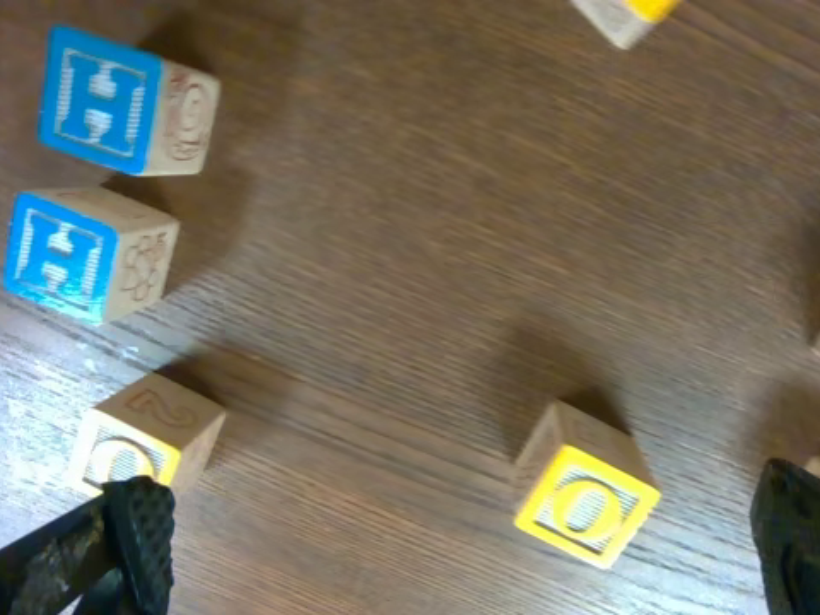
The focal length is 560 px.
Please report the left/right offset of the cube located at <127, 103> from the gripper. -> left 8.0 centimetres
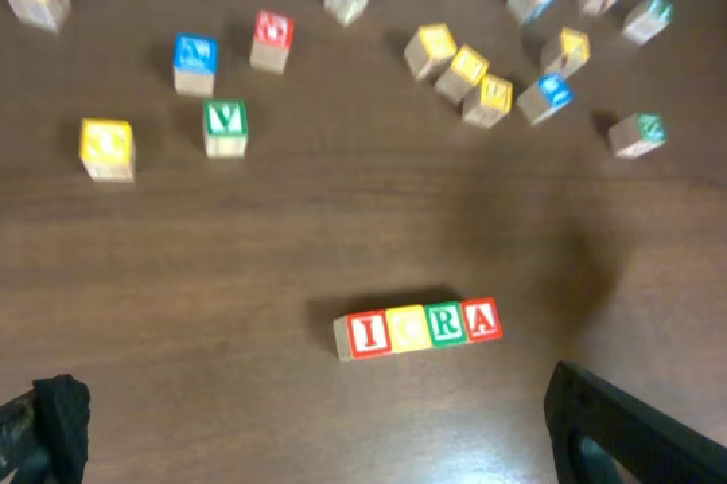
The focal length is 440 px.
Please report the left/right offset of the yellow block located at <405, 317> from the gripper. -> right 7.3 centimetres
